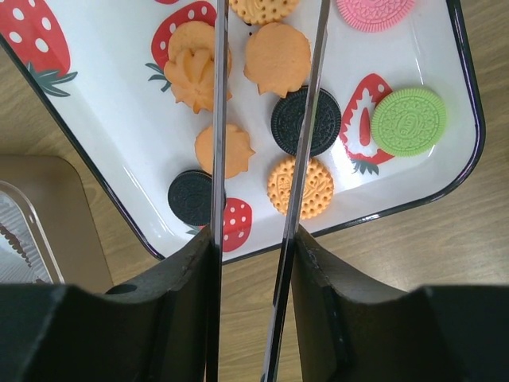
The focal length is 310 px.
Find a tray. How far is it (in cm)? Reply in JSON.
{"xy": [128, 129], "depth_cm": 24.0}
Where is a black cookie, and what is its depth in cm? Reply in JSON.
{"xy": [189, 192], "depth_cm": 24.2}
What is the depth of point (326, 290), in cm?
7.2
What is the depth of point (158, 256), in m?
0.273
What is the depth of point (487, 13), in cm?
17.6
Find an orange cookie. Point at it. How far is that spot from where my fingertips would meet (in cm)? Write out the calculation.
Where the fingertips would meet: pixel (253, 230), depth ≈ 14.9 cm
Orange cookie: pixel (278, 51), depth ≈ 18.4 cm
Forward = object depth - fingertip depth = 18.4 - 14.9 = 3.5 cm
Right of the fingertips ≈ 1.5 cm
Down from the fingertips ≈ -10.2 cm
Distance = sqrt(forward^2 + right^2 + down^2) = sqrt(3.5^2 + 1.5^2 + (-10.2)^2) = 10.9 cm
